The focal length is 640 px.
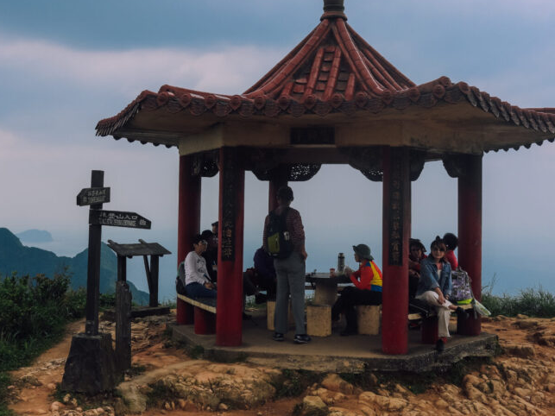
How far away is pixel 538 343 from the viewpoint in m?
10.6

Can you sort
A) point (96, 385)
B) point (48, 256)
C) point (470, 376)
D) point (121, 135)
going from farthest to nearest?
point (48, 256) → point (121, 135) → point (470, 376) → point (96, 385)

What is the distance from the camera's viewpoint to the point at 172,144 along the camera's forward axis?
11153 mm

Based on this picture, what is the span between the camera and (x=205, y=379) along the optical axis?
295 inches

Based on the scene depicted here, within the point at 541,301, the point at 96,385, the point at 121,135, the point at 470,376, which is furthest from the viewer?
the point at 541,301

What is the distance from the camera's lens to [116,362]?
7456 mm

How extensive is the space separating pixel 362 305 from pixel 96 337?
393 centimetres

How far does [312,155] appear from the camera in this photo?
10947mm

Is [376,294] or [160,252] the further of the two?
[160,252]

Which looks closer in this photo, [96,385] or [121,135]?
[96,385]

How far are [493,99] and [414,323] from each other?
139 inches

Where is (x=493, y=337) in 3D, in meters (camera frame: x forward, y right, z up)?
(9.53, 3.15, -1.89)

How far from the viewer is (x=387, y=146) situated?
8037mm

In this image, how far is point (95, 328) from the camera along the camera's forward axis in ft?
24.1

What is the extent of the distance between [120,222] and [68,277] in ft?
16.6

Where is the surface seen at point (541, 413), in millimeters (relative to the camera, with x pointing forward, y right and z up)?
(7969, 3202, -2494)

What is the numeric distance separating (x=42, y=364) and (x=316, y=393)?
3.75 meters

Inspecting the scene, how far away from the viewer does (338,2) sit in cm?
968

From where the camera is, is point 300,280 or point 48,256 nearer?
point 300,280

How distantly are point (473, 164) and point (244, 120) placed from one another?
3.81 metres

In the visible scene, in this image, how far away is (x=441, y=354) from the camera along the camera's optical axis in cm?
839

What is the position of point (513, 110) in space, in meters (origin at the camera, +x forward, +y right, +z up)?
(7.41, 2.70, 1.12)

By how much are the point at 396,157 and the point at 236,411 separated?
3608mm
